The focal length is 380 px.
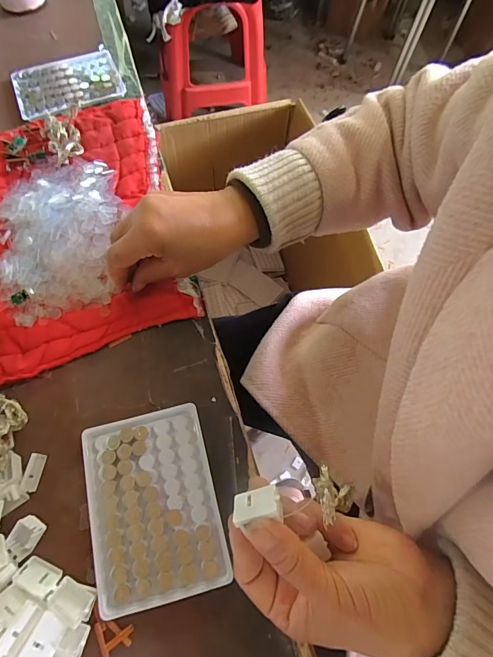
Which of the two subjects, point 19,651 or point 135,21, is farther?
point 135,21

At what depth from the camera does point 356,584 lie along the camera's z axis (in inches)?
8.15

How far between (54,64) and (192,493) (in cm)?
55.0

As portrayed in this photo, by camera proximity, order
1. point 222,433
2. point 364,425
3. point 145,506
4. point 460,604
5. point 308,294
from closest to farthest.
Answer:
1. point 460,604
2. point 145,506
3. point 222,433
4. point 364,425
5. point 308,294

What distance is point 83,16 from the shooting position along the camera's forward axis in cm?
53.4

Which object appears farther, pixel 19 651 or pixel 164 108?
pixel 164 108

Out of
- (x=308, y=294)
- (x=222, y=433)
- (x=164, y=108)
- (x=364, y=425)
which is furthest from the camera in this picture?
(x=164, y=108)

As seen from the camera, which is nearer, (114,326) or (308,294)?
(114,326)

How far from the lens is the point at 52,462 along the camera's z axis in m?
0.298

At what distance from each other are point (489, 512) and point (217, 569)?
0.177 m

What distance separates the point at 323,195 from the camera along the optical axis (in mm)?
319

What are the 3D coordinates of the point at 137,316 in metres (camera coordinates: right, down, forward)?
(-0.102, -0.011, 0.344)

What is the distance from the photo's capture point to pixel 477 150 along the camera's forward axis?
0.199 meters

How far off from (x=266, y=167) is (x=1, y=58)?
1.536 ft

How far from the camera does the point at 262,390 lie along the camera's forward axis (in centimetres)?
41.4

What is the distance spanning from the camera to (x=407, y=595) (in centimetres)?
21.2

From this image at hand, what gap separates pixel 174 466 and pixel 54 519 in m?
0.098

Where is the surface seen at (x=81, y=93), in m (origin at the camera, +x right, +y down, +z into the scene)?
(-0.207, -0.294, 0.454)

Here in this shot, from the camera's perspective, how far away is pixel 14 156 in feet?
1.314

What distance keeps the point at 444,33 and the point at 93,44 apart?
1891mm

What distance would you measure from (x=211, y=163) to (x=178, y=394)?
687 mm

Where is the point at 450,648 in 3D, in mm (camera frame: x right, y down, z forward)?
(103, 164, 205)

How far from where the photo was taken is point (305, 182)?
12.09 inches
